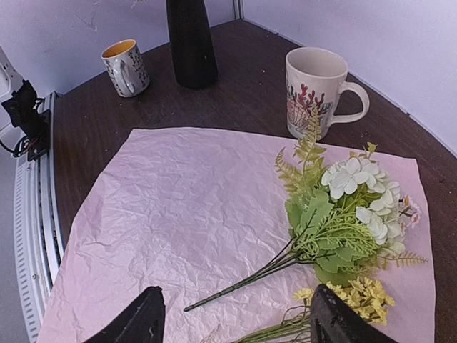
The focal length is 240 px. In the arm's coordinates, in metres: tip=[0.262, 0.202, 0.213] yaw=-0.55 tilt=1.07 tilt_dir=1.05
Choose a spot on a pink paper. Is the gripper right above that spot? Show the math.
Pink paper: pixel (181, 216)
Where the gripper would land: (246, 318)
Offset right in the picture: about -0.087 m
Offset up in the picture: about 0.140 m
Picture right, in the arm's axes = (cos(yaw), sin(yaw)) = (cos(-0.55), sin(-0.55)) = (0.853, -0.523)
Picture up, in the arm's axes = (-sin(yaw), cos(yaw)) = (0.523, 0.853)
Move = offset right * picture right + offset up * picture up = -0.087 * (0.853, -0.523) + 0.140 * (0.523, 0.853) = (-0.001, 0.165) m
New position = tip + move = (0.262, 0.202) + (-0.001, 0.165) = (0.261, 0.367) m
Distance to move = sqrt((-0.001)^2 + 0.165^2) = 0.165 m
Lined up (within 0.02 m)? 0.165 >= 0.02, so no
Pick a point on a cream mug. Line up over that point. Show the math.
Cream mug: pixel (315, 93)
Where the gripper would land: (246, 318)
Offset right in the picture: about 0.108 m
Offset up in the picture: about 0.258 m
Picture right, in the arm's axes = (cos(yaw), sin(yaw)) = (cos(-0.55), sin(-0.55)) = (0.853, -0.523)
Picture up, in the arm's axes = (-sin(yaw), cos(yaw)) = (0.523, 0.853)
Move = offset right * picture right + offset up * picture up = 0.108 * (0.853, -0.523) + 0.258 * (0.523, 0.853) = (0.227, 0.164) m
New position = tip + move = (0.262, 0.202) + (0.227, 0.164) = (0.489, 0.366) m
Distance to move = sqrt(0.227^2 + 0.164^2) = 0.280 m
Lined up before the move (within 0.02 m)? 0.280 >= 0.02, so no
